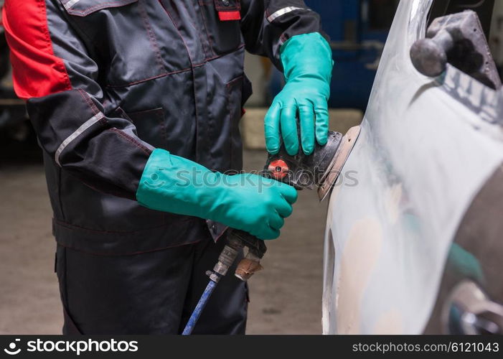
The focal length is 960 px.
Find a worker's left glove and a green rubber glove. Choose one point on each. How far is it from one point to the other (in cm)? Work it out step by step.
Worker's left glove: pixel (301, 95), depth ≈ 163.8 cm
Green rubber glove: pixel (215, 194), depth ≈ 154.7 cm
Offset in the image plane ≈ 22.1 cm
Depth offset = 163.8 - 154.7 = 9.1 cm
Distance = √(offset in the image plane² + depth offset²) = √(22.1² + 9.1²) = 23.9 cm
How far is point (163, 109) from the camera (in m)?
1.65
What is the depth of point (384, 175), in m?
1.24
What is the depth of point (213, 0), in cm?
171.8
